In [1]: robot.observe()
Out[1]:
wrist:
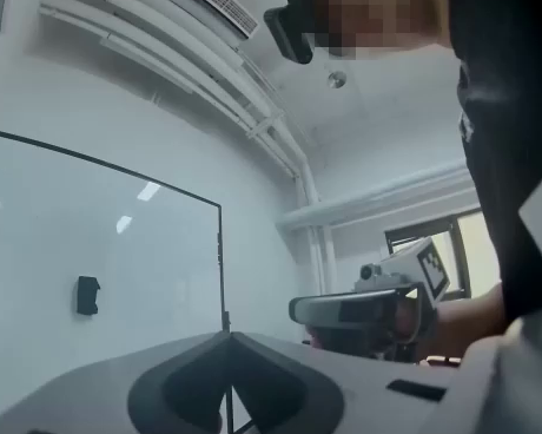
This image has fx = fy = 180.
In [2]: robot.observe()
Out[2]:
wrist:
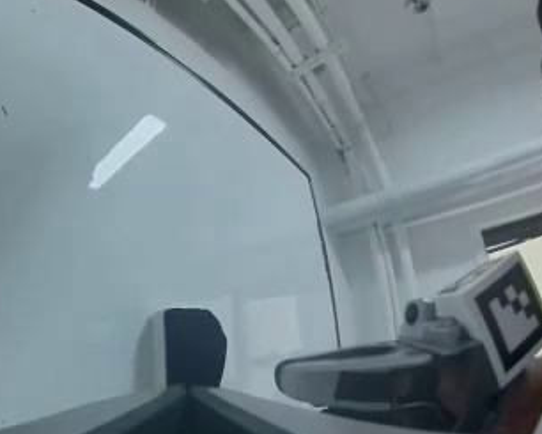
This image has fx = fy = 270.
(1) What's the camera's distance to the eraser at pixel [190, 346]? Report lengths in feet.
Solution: 0.7
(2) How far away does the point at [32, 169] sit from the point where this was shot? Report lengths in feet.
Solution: 0.5
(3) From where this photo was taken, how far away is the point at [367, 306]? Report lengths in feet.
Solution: 7.6
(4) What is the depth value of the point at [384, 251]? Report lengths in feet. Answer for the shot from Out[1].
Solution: 6.7
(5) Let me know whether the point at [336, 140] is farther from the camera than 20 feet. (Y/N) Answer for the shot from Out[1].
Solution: N
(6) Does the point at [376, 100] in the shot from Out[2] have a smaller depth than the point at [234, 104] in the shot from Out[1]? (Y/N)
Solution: N
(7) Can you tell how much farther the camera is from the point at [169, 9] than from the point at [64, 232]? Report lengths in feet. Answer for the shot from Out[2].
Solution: 3.4
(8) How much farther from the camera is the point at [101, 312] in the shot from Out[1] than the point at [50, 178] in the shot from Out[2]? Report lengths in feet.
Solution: 0.5
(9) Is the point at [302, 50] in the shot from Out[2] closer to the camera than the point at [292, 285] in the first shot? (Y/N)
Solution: Y
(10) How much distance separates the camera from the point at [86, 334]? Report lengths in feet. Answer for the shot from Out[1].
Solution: 0.9
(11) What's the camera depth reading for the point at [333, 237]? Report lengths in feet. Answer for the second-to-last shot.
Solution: 7.7
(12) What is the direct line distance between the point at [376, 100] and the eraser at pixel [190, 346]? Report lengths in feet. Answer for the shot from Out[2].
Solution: 9.8
